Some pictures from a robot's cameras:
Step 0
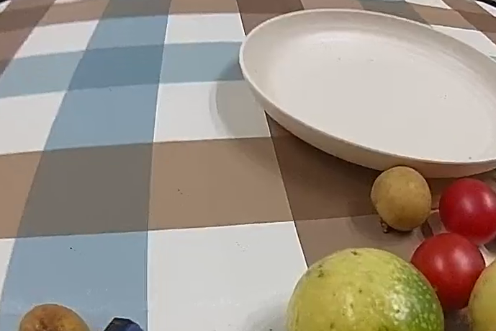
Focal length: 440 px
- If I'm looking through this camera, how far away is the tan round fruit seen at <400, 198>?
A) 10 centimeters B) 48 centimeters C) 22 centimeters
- C
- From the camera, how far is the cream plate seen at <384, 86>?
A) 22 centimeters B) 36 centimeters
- B
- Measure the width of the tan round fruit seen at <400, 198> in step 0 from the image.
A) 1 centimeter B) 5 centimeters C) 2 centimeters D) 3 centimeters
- D
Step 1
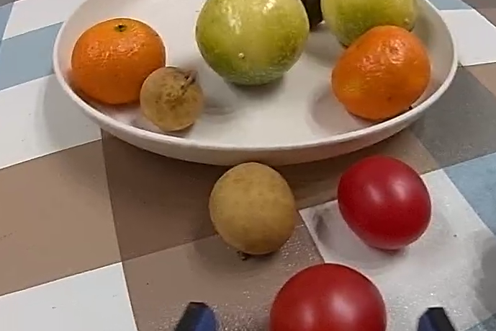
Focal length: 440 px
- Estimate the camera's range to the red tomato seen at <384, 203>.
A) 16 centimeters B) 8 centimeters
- A
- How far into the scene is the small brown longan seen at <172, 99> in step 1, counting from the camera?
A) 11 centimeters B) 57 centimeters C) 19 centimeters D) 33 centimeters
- C
